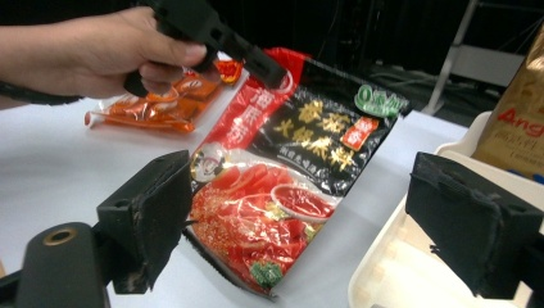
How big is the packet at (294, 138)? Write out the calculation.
Physical size ≈ 19.0 cm
Opposite edges: (207, 259), (342, 73)
Apparent size = √((342 - 207)² + (259 - 73)²) = 230 px
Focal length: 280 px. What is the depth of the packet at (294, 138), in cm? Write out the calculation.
Distance from the camera = focal length × physical size / apparent size = 280 × 19.0 / 230 = 23.1 cm
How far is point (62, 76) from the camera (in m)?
0.236
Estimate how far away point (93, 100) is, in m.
0.472
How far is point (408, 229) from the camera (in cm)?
24.4
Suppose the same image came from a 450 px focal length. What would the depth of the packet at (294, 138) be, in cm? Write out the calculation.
Distance from the camera = focal length × physical size / apparent size = 450 × 19.0 / 230 = 37.2 cm
